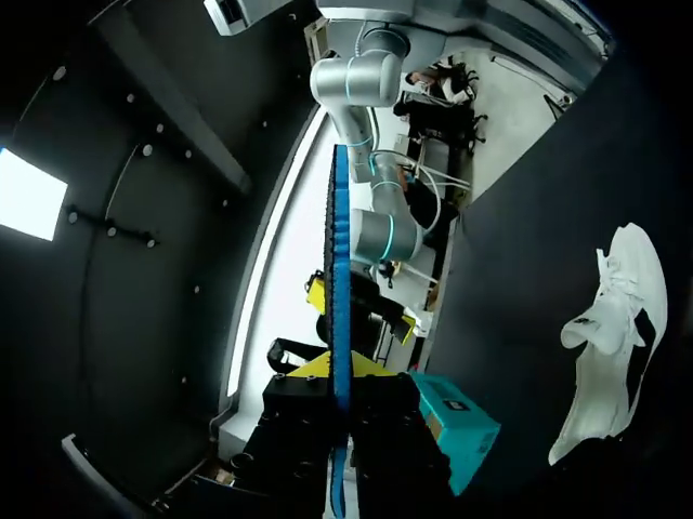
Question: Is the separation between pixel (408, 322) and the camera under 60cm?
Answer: Yes.

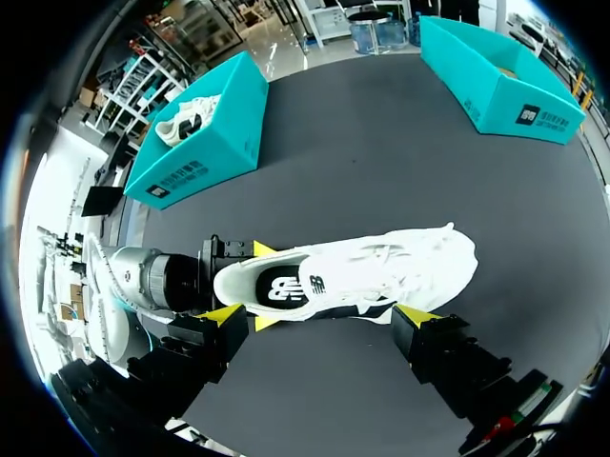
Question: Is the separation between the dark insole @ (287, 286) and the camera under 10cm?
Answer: No.

